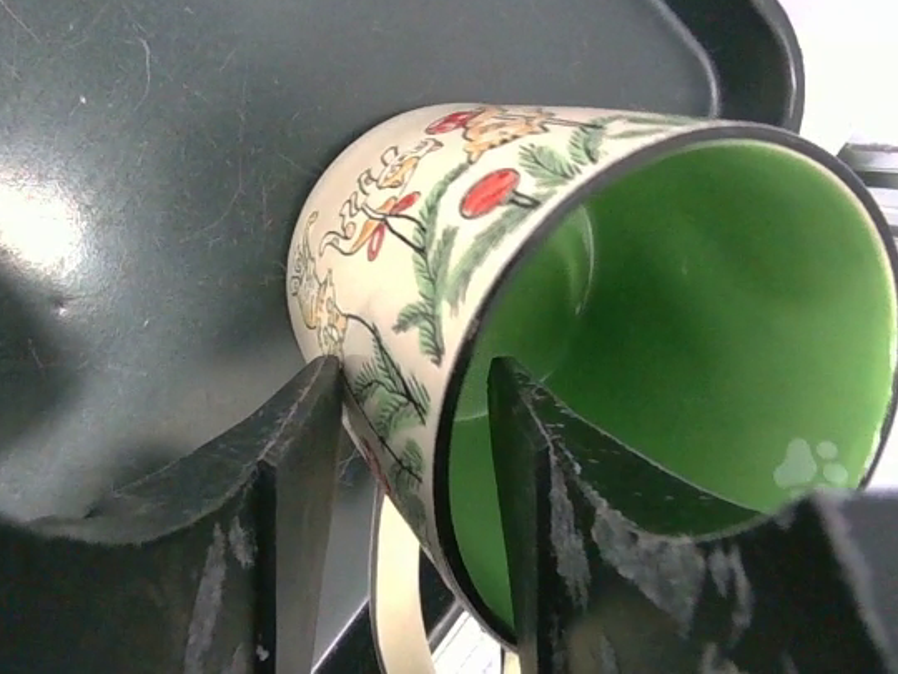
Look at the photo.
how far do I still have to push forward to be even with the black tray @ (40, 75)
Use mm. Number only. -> 71
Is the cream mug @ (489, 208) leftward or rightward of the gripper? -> right
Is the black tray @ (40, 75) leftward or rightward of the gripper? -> left
